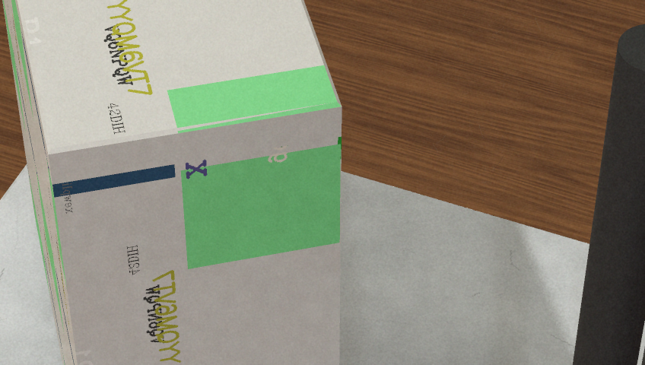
[request] Depth estimate for the spot at (426, 160), please. Measure in m. Tell me briefly.
[reply] Somewhere near 1.747 m.
[request] Depth estimate for the spot at (122, 323), please. Measure in m. Tell me briefly.
[reply] Somewhere near 0.443 m.
[request] Depth estimate for the spot at (181, 214), please. Measure in m. Tell me briefly.
[reply] Somewhere near 0.423 m.
[request] Depth estimate for the spot at (98, 134), please. Measure in m. Tell me briefly.
[reply] Somewhere near 0.405 m.
[request] Depth estimate for the spot at (398, 208), please. Measure in m. Tell me briefly.
[reply] Somewhere near 0.658 m.
[request] Depth estimate for the spot at (165, 181), please. Measure in m. Tell me briefly.
[reply] Somewhere near 0.415 m.
[request] How far back from the lens is the spot at (344, 251), in m? Tell me briefly.
[reply] Roughly 0.645 m.
